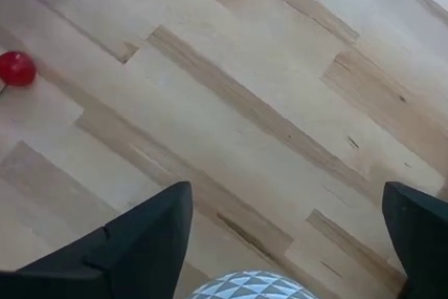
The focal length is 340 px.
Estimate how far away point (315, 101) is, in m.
0.28
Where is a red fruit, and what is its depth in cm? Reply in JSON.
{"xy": [14, 64], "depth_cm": 22.9}
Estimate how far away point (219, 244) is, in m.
0.25
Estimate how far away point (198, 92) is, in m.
0.27
